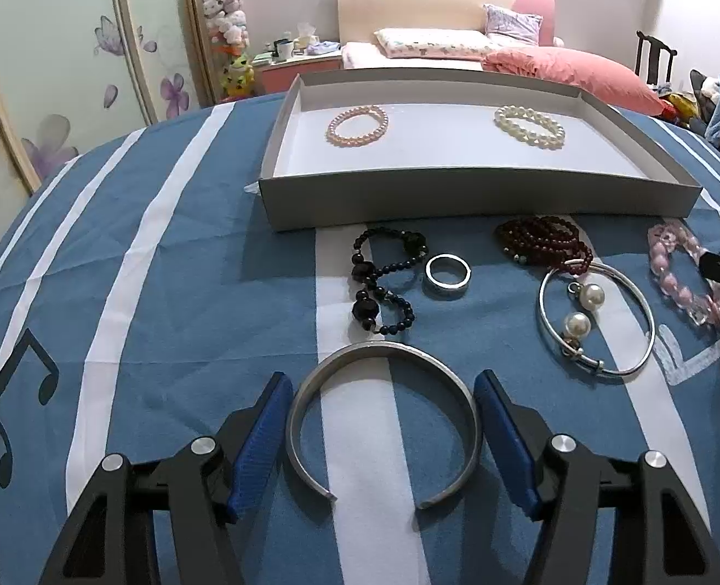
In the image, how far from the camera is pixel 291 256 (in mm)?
168

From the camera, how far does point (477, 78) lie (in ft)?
0.929

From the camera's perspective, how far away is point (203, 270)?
6.53 inches

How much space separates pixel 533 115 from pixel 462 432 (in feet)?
0.994

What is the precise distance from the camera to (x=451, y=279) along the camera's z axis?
0.499 feet

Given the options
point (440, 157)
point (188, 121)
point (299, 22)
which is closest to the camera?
point (440, 157)

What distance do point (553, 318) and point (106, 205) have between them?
0.332 metres

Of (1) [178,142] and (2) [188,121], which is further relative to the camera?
(2) [188,121]

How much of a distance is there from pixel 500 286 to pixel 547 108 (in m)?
0.282

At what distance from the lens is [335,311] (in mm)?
146

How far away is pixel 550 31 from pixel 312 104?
2424 mm

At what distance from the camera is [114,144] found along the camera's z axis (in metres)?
0.321

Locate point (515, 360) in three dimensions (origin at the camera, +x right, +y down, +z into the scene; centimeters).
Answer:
(6.3, 2.8, 12.5)

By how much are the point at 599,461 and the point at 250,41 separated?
233.8 cm

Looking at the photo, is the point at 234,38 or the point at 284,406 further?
the point at 234,38

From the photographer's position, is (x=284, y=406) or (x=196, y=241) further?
(x=196, y=241)

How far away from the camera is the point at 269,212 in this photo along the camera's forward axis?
16.7cm

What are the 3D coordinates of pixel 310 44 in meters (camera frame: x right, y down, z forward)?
(-0.315, -1.426, 1.557)

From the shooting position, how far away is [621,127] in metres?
0.237

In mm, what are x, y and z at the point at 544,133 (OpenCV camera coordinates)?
(166, -146, 251)

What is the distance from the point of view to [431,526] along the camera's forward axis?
0.090 meters

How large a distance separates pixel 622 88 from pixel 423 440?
4.848 ft

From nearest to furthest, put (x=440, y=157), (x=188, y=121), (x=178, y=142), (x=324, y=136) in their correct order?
(x=440, y=157), (x=324, y=136), (x=178, y=142), (x=188, y=121)
